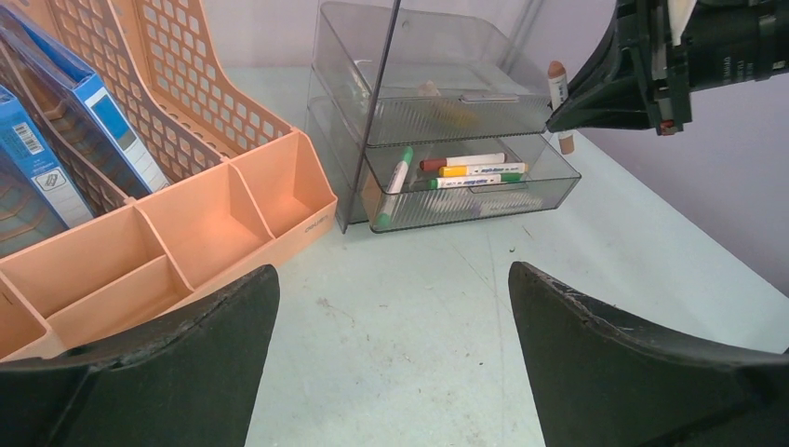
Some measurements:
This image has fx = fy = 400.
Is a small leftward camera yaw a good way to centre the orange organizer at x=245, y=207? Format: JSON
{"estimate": "yes"}
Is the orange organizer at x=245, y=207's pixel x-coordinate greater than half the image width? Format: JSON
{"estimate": "no"}
